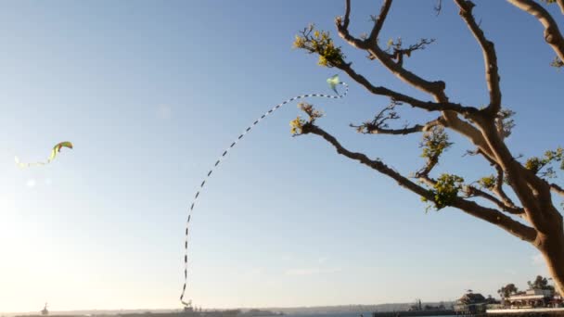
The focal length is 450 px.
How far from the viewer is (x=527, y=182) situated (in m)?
11.0

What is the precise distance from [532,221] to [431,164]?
16.2 feet

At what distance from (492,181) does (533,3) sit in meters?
6.85

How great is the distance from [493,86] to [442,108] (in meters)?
1.41

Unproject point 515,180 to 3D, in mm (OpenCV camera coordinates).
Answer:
(5449, 509, 10422)

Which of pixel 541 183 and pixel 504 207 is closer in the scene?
pixel 541 183

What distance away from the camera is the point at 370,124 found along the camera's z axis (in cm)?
1425

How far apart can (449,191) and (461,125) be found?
1.81 meters

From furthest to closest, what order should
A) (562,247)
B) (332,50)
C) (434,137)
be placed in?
(434,137) > (332,50) > (562,247)

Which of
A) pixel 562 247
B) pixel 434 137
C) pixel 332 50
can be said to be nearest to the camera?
pixel 562 247

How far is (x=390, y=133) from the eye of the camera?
13.9m

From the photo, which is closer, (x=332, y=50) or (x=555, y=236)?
(x=555, y=236)

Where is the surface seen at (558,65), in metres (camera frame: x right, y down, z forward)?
(9.60, -3.23, 15.48)

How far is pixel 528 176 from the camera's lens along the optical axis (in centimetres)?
1091

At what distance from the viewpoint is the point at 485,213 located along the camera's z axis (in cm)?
1127

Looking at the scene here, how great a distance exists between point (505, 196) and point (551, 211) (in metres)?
3.91

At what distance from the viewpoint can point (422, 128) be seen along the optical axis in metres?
13.4

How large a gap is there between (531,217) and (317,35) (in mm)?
7583

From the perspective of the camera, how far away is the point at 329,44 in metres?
13.0

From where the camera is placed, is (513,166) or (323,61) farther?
(323,61)

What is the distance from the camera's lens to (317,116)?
14.6m

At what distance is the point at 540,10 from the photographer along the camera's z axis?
9.83 m

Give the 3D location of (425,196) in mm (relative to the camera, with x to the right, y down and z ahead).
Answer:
(3852, 1010, 11992)
